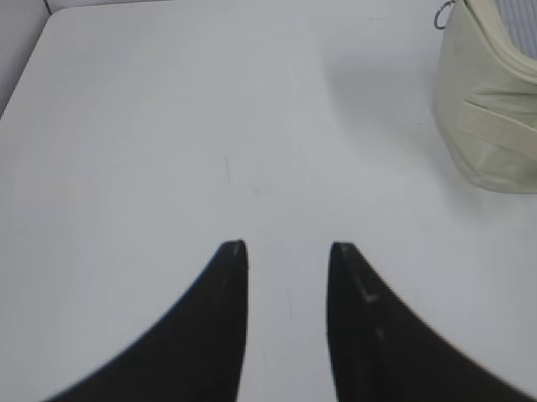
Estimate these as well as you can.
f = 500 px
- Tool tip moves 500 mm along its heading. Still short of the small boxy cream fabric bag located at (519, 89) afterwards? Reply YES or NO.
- NO.
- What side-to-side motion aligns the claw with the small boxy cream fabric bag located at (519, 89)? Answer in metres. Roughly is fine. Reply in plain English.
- The TCP must translate sideways to align with the small boxy cream fabric bag located at (519, 89), by 0.17 m to the right.
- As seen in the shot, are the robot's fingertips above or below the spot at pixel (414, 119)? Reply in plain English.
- The robot's fingertips appear below the spot at pixel (414, 119) in the shot.
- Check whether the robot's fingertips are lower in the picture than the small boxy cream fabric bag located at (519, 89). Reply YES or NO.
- YES.
